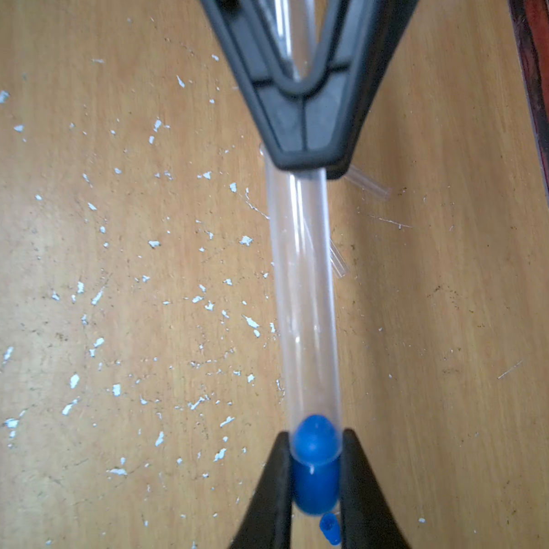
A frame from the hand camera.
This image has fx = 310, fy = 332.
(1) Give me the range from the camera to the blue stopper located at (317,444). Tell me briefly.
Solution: 0.079 meters from the camera.
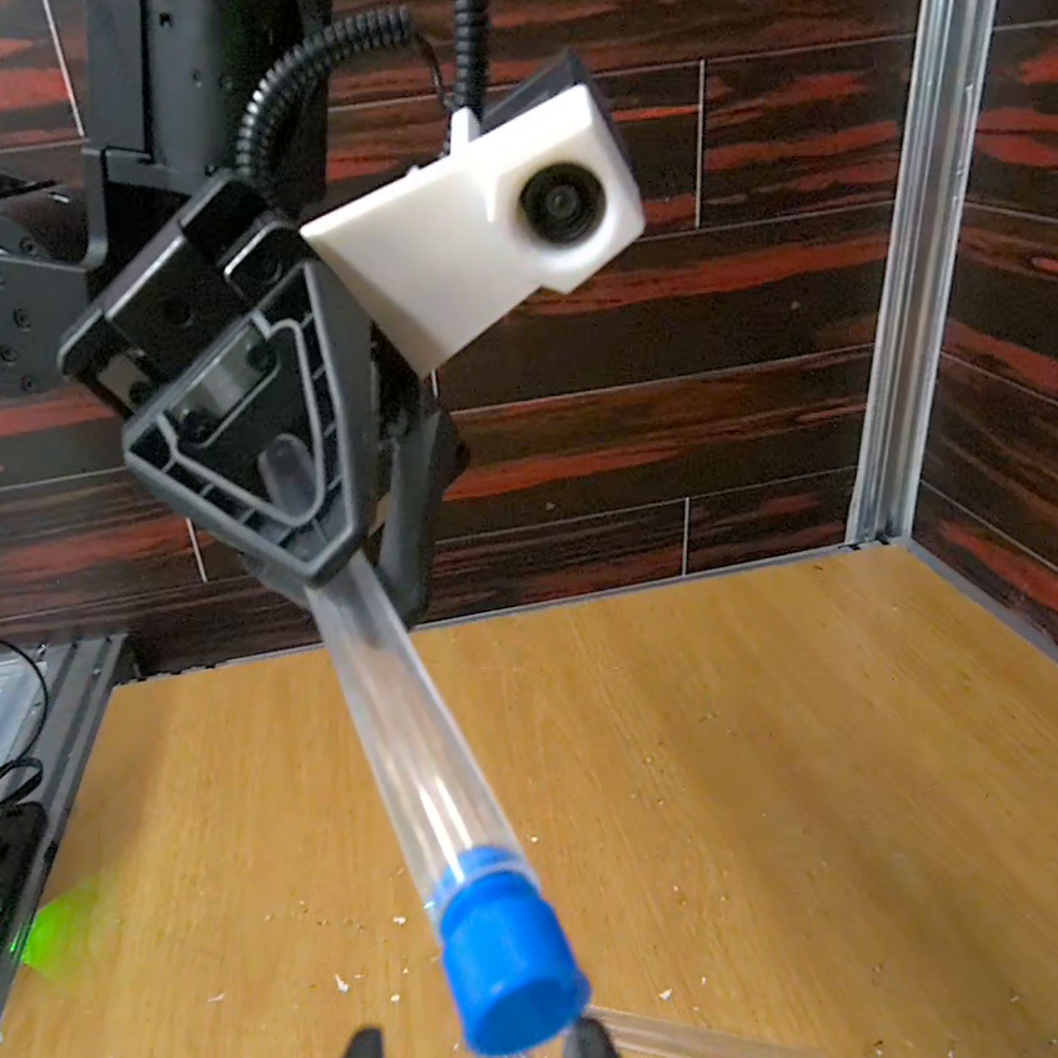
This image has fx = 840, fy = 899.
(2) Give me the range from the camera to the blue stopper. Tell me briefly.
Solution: 0.098 meters from the camera.
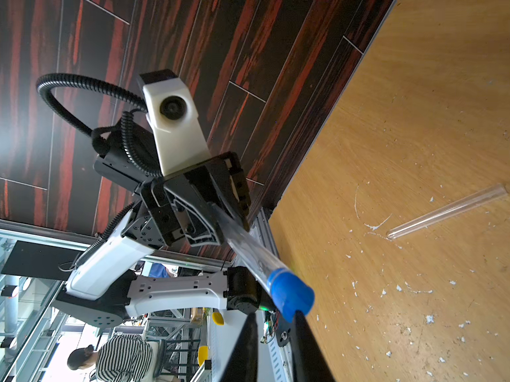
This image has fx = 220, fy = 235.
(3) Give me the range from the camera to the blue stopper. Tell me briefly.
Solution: 0.112 meters from the camera.
